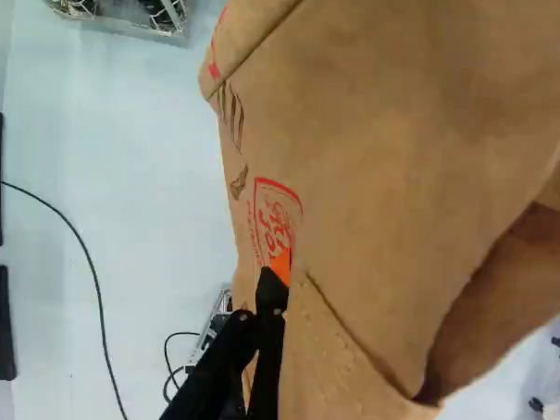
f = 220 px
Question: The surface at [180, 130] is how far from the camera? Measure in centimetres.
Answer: 104.3cm

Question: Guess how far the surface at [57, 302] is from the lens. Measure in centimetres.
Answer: 106.2cm

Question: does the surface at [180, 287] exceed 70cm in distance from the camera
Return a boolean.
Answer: True

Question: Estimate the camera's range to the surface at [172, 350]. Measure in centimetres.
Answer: 111.7cm

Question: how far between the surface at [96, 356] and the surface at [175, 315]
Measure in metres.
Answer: 0.448m

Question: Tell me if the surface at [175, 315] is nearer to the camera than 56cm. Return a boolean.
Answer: False

